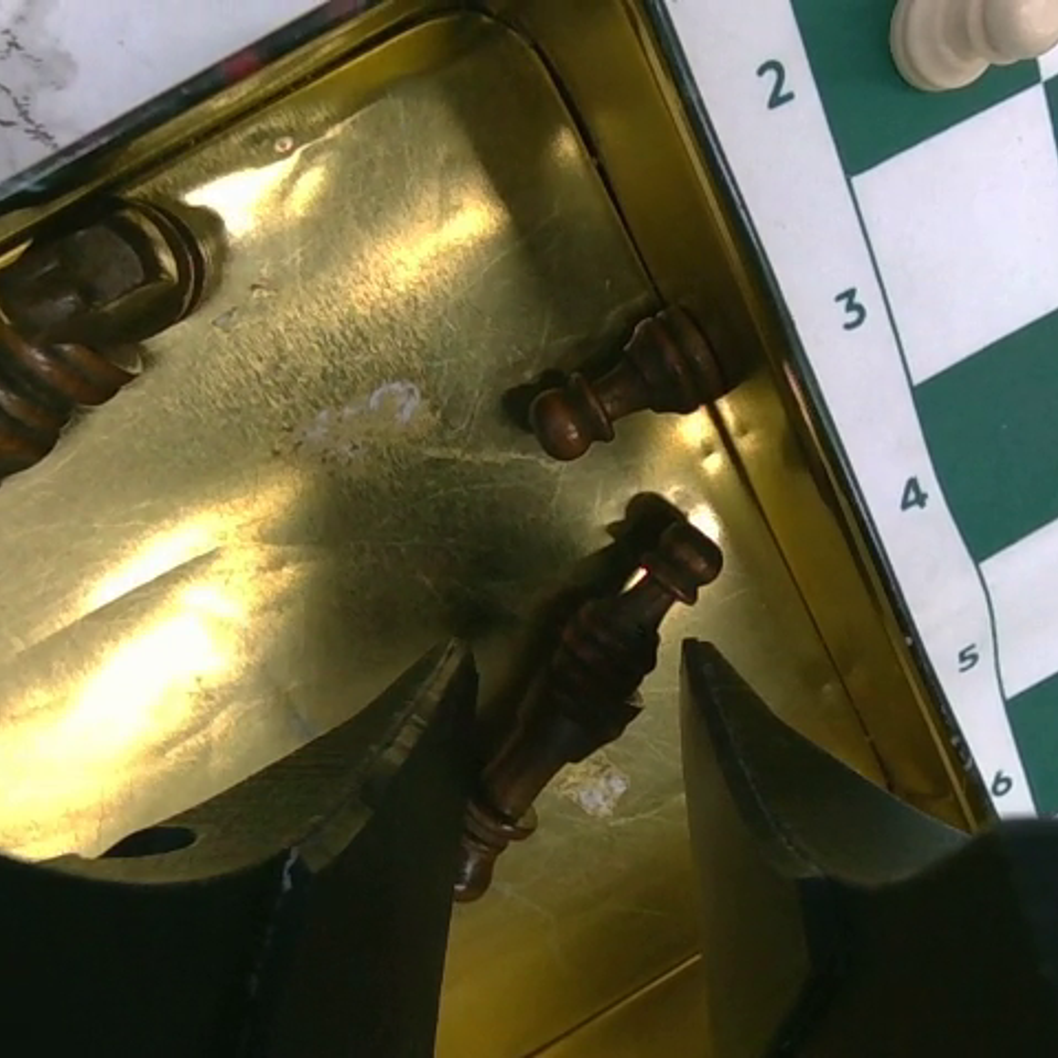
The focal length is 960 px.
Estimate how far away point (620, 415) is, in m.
0.141
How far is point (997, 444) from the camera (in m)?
0.175
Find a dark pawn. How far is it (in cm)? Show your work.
Location: (668, 375)
Edges: (546, 448), (705, 342)
Span in the image = sqrt((705 - 546)^2 + (448 - 342)^2) = 191 px
Actual span ≈ 2.7 cm
Depth = focal length * actual span / span in the image = 960 * 2.7 / 191 = 13.6 cm
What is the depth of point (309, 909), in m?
0.067
